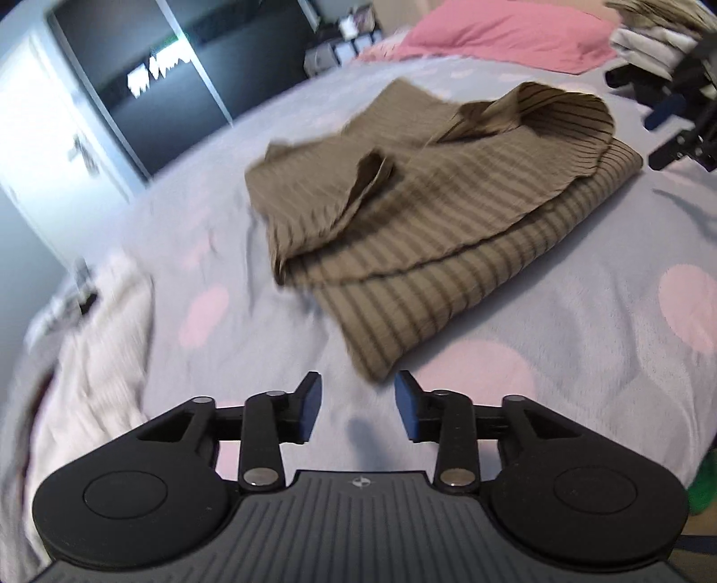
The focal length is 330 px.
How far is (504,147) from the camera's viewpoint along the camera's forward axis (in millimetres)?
257

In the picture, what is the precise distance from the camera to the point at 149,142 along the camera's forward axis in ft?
6.051

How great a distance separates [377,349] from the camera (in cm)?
20.4

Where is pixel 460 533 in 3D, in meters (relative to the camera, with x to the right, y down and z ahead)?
(0.016, 0.039, 0.043)

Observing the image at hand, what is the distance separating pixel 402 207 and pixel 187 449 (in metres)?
0.235

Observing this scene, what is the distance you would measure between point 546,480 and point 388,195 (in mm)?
242

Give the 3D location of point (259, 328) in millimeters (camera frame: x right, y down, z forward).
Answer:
(-86, 28, 275)

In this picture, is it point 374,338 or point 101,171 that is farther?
point 101,171

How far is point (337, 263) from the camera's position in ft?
0.827

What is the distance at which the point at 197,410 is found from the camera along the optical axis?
0.275ft

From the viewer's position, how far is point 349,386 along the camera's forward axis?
21.0 centimetres

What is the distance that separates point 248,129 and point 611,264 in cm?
113.4

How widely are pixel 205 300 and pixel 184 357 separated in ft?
0.242

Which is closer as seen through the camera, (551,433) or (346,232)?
(551,433)

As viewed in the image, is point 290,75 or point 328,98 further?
point 290,75

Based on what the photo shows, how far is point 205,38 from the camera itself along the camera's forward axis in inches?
63.48

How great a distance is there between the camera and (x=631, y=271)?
0.580 ft

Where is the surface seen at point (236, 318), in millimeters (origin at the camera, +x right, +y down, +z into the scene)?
(-114, 21, 295)

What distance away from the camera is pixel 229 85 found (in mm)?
1882

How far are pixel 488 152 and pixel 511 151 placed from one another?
0.071 ft

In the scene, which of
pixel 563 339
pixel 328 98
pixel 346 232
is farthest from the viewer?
pixel 328 98

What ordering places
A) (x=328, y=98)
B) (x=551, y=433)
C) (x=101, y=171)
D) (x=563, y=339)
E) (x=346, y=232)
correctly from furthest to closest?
(x=101, y=171), (x=328, y=98), (x=346, y=232), (x=563, y=339), (x=551, y=433)

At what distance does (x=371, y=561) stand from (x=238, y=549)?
2.1 cm
